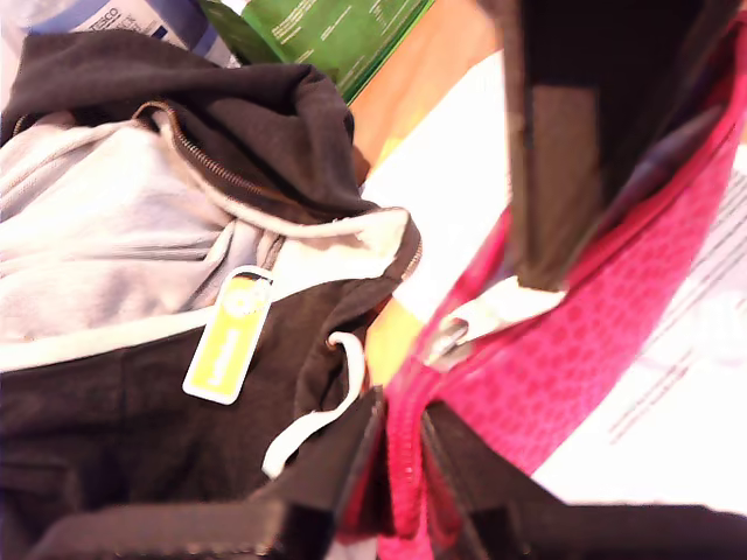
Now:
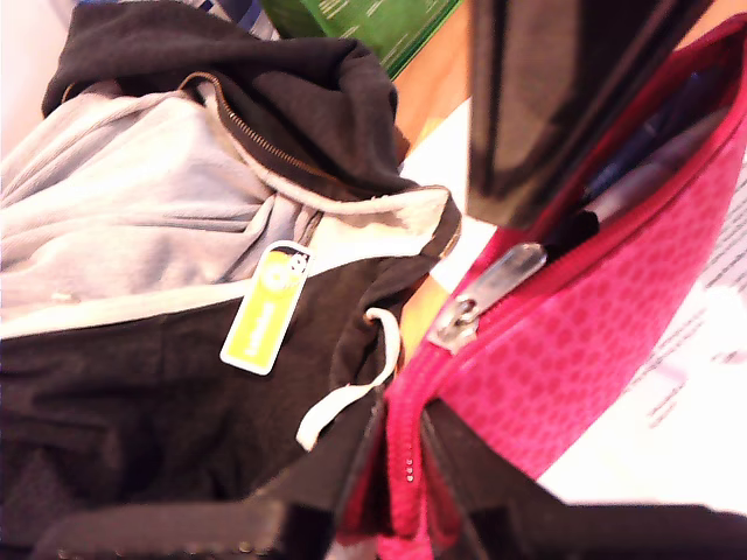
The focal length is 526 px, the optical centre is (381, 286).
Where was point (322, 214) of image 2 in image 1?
[284, 238]
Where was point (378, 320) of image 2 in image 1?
[341, 345]
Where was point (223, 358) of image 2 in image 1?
[186, 389]
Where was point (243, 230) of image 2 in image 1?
[203, 258]
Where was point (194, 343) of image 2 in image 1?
[156, 375]
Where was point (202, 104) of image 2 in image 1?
[157, 133]
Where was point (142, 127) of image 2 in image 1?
[96, 159]
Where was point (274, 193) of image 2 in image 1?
[234, 219]
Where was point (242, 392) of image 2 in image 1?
[207, 422]
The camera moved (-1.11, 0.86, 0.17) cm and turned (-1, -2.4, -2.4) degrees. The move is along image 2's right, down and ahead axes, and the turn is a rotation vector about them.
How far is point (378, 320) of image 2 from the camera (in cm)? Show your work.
Same point in image 1: (341, 345)
Lens distortion: small
Corrected for the turn = (341, 345) rotated by (1, 2.4, 2.4) degrees = (361, 334)
Parallax in x = 361 - 378 = -17 px
Pixels from centre = 361 - 381 = -20 px
Depth = (focal length * move right - pixels from centre * move ahead) / parallax = (526 * (-1.11) - (-20) * 0.17) / (-17) = (-583.86 - (-3.4)) / (-17) = -580.46 / (-17) = 34.1 cm
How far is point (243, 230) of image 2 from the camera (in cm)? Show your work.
Same point in image 1: (203, 258)
Lens distortion: small
Corrected for the turn = (203, 258) rotated by (1, 2.4, 2.4) degrees = (229, 242)
Parallax in x = 229 - 243 = -14 px
Pixels from centre = 229 - 381 = -152 px
Depth = (focal length * move right - pixels from centre * move ahead) / parallax = (526 * (-1.11) - (-152) * 0.17) / (-14) = (-583.86 - (-25.84)) / (-14) = -558.02 / (-14) = 39.9 cm
